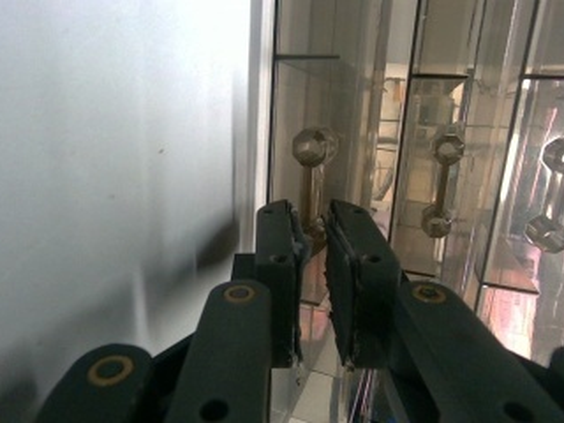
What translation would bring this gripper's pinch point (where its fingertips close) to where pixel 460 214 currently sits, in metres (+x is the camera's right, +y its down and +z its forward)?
(0.048, -0.006, 0.006)

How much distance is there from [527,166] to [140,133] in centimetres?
10.1

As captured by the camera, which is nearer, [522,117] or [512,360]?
[512,360]

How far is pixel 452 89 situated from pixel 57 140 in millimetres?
100

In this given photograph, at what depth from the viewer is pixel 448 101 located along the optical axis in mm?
110

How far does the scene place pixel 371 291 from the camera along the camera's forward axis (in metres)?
0.072

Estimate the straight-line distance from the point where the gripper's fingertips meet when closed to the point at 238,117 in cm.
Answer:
4.2

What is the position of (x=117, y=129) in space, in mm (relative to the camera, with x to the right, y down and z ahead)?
(-27, -14, 63)

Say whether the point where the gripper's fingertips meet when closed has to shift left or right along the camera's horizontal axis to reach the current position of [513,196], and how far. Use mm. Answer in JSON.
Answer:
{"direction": "right", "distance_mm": 60}

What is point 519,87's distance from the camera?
0.337 feet

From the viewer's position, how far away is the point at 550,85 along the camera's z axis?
10.1 cm

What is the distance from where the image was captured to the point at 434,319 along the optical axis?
6.1 cm

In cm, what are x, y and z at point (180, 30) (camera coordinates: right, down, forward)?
(-2.0, -3.5, 7.4)

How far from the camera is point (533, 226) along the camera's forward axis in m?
0.110

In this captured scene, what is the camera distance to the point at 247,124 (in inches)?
3.55

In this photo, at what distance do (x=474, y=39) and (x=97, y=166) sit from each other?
10.0 cm

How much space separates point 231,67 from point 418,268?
8.9 cm

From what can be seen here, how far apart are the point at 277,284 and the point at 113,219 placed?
0.104ft

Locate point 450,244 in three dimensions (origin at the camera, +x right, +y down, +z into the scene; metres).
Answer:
(0.054, 0.011, 0.124)

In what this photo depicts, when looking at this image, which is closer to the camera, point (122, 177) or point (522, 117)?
point (122, 177)

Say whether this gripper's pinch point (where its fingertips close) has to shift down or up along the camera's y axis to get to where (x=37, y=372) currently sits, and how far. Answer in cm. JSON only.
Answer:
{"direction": "down", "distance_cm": 1.7}

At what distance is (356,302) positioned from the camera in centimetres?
7.2

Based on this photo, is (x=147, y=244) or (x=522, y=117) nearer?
(x=147, y=244)

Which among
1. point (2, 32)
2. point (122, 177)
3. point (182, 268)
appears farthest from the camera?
point (182, 268)

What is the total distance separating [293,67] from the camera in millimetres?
97

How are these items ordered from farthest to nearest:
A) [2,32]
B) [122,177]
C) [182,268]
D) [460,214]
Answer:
[460,214] → [182,268] → [122,177] → [2,32]
